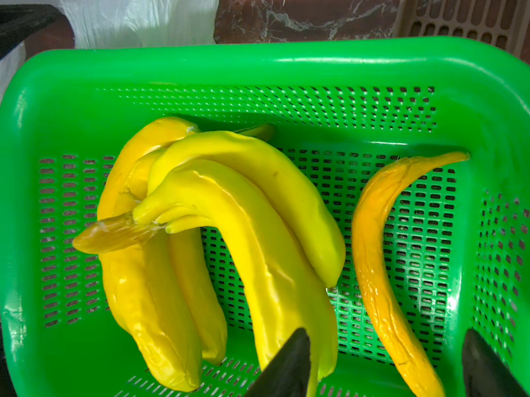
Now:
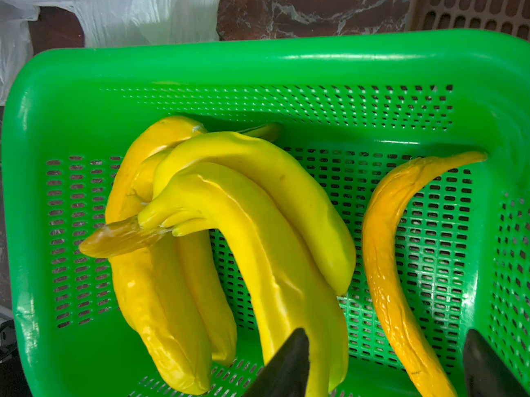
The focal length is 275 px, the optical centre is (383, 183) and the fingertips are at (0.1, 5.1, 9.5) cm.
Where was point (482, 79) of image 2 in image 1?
[462, 83]
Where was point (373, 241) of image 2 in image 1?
[362, 237]
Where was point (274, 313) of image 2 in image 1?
[266, 299]
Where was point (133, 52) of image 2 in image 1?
[130, 54]
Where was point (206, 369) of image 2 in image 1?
[196, 366]
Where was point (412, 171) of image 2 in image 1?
[399, 170]
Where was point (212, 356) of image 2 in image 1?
[202, 354]
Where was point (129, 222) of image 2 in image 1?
[124, 218]
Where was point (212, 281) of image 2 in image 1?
[203, 280]
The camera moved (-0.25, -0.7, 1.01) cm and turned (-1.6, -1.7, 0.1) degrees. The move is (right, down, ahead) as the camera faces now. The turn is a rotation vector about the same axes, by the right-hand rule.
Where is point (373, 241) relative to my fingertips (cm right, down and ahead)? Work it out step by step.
In image 1: (362, 237)
Lens distortion: small
Without the rotation = (362, 237) rotated by (1.6, 1.7, -0.1) degrees = (370, 229)
Disparity in y = 229 - 241 = -12 px
Pixels from centre = 229 - 183 = 46 px
Depth = (focal length * move down - pixels from centre * move ahead) / disparity = (275 * (-0.7) - 46 * 1.01) / (-12) = (-192.5 - 46.46) / (-12) = -238.96 / (-12) = 19.9 cm
Right of the camera ≈ -0.7 cm
Down from the camera ≈ 3.9 cm
From the fingertips = (right, down, depth) - fingertips = (-0.7, 3.9, 19.9) - (0.1, 5.1, 9.5) = (-0.8, -1.2, 10.4) cm
Is that point where the fingertips would close? no
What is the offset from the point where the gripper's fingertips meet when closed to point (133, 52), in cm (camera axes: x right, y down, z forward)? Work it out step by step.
In image 1: (130, 54)
Lens distortion: small
Without the rotation = (130, 54) rotated by (1.6, 1.7, -0.1) degrees = (141, 49)
Disparity in x = 141 - 133 = 8 px, too small to triangulate
Estimated depth ≈ 15.4 cm
Right of the camera ≈ -14.0 cm
Down from the camera ≈ -6.8 cm
From the fingertips = (right, down, depth) - fingertips = (-14.0, -6.8, 15.4) - (0.1, 5.1, 9.5) = (-14.1, -11.9, 5.9) cm
Is that point where the fingertips would close? no
